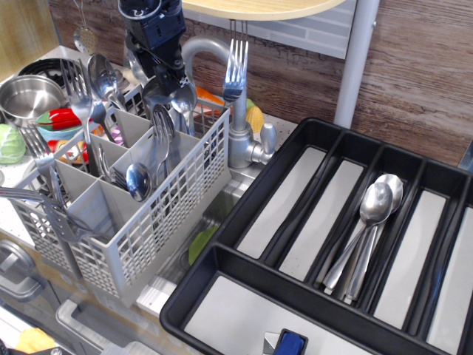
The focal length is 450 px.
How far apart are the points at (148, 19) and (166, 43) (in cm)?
4.4
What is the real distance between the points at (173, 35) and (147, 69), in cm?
7.7
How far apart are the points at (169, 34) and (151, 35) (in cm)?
2.2
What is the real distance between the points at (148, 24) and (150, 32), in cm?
1.1
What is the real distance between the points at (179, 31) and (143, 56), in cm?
6.3
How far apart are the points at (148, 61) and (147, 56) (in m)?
0.007
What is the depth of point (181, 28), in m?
0.46
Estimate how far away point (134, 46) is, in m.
0.48
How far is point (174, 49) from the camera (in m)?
0.45
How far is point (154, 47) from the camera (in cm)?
45.4
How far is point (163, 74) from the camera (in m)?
0.46
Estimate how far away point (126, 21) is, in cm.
47.2
